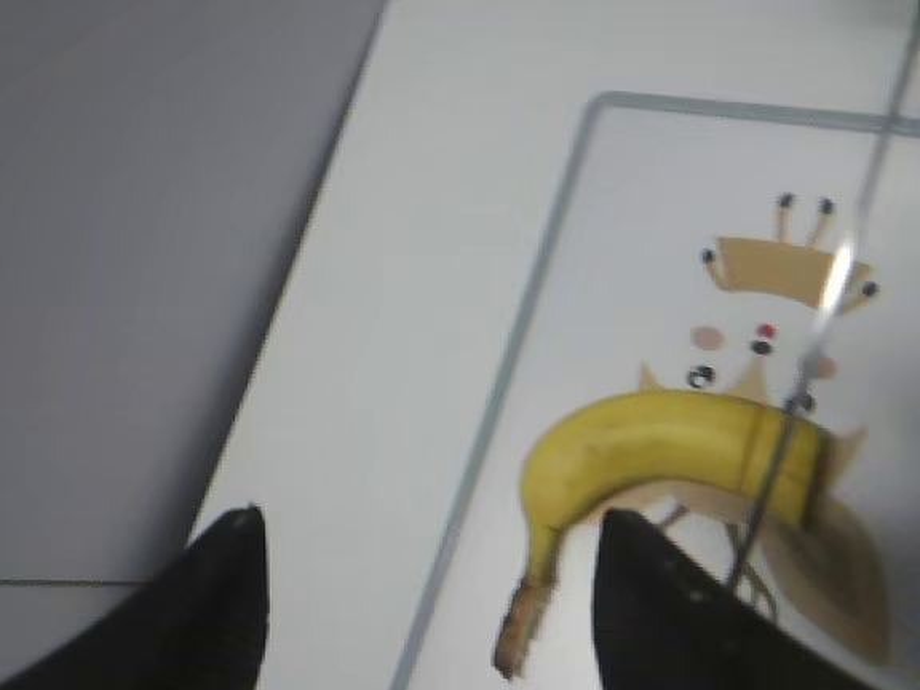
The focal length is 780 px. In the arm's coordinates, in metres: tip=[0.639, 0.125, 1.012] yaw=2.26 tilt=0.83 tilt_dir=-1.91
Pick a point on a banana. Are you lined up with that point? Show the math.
Banana: at (623, 443)
Where the gripper would land if lowered vertically: (710, 606)
Gap right in the picture ≈ -0.021 m
Gap up in the picture ≈ 0.061 m
Picture right, in the arm's axes = (cos(yaw), sin(yaw)) = (cos(2.26), sin(2.26)) = (-0.636, 0.772)
Picture up, in the arm's axes = (-sin(yaw), cos(yaw)) = (-0.772, -0.636)
Move = gap right × picture right + gap up × picture up = -0.021 × (-0.636, 0.772) + 0.061 × (-0.772, -0.636) = (-0.034, -0.055) m
New position = tip + move = (0.639, 0.125) + (-0.034, -0.055) = (0.605, 0.070) m
Length of the move = √((-0.034)² + (-0.055)²) = 0.065 m
Lined up (within 0.02 m)? 0.065 ≥ 0.02, so no
